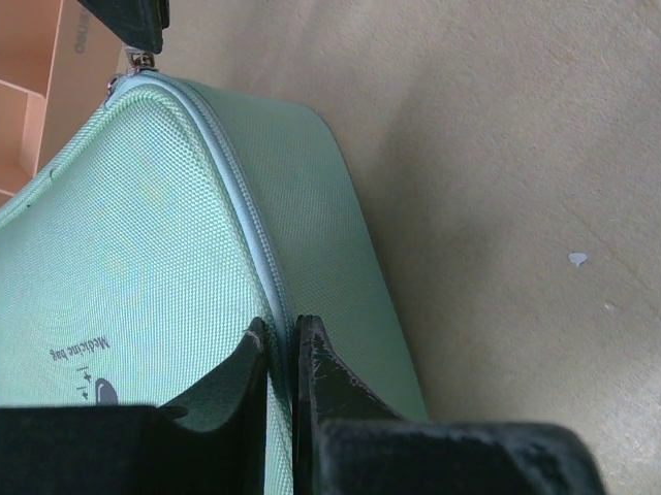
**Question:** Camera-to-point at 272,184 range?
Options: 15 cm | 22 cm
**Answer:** 15 cm

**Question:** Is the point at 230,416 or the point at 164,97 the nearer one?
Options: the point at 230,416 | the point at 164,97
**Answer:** the point at 230,416

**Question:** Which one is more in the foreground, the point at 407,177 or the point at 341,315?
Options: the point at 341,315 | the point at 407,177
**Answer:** the point at 341,315

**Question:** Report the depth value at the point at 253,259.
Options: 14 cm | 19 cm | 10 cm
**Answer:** 14 cm

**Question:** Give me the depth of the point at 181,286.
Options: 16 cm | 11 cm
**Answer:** 16 cm

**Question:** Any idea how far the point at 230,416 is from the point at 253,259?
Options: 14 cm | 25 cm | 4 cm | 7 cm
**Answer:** 7 cm

